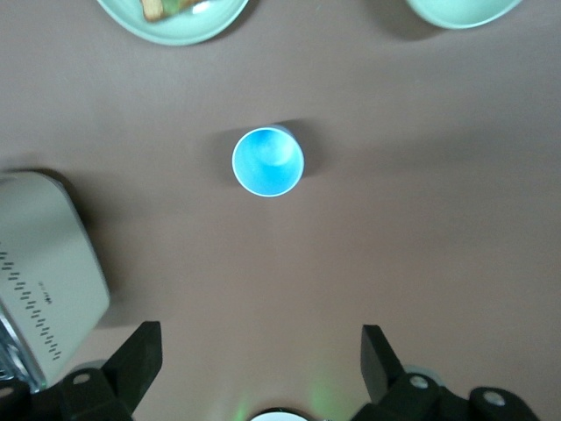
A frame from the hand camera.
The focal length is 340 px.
The camera is separated from the point at (188,386) by 63.5 centimeters.
A string stretched from the point at (331,149) to the point at (92,128) would measure 31.4 centimeters.
The camera sees the point at (50,399) at a depth of 10.2 centimeters.
Looking at the point at (422,368) and the point at (331,149), what sits nearer the lens is the point at (331,149).
